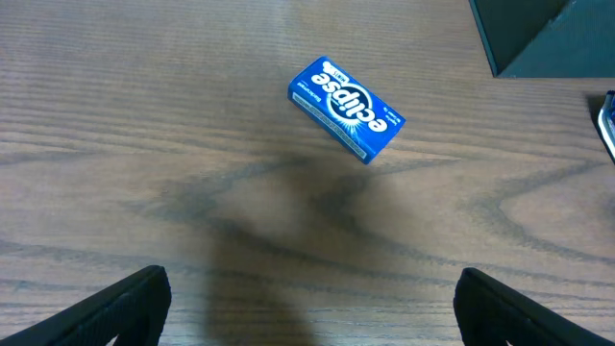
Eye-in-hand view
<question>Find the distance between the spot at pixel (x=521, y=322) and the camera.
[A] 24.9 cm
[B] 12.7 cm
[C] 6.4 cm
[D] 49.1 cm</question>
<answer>[C] 6.4 cm</answer>
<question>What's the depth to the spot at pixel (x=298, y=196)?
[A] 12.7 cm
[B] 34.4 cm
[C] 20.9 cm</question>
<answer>[C] 20.9 cm</answer>
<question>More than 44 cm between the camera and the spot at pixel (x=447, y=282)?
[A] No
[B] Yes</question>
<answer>[A] No</answer>
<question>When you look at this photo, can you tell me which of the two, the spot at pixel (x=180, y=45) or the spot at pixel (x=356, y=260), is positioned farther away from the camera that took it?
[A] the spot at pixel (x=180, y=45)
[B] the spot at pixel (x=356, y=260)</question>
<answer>[A] the spot at pixel (x=180, y=45)</answer>
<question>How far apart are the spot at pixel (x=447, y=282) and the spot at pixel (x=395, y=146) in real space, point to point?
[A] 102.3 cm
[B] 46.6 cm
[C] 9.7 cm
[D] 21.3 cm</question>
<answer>[C] 9.7 cm</answer>
